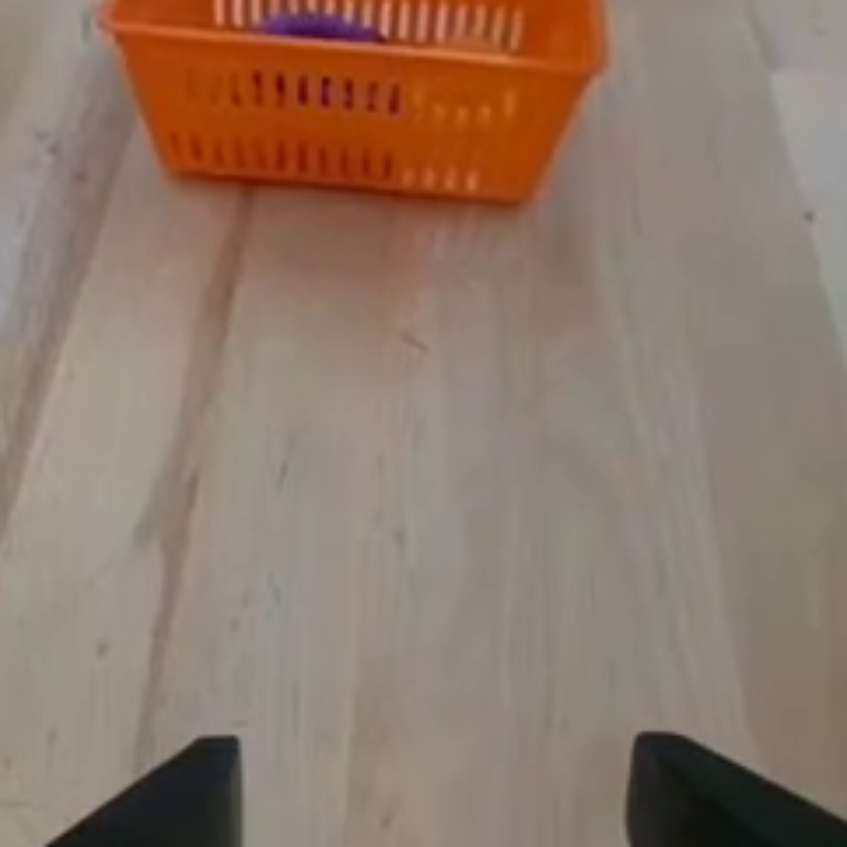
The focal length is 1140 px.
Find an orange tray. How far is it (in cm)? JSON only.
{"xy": [425, 110], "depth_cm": 34.7}
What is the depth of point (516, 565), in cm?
29.3
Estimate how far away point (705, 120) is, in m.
0.417
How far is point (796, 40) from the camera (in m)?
0.454
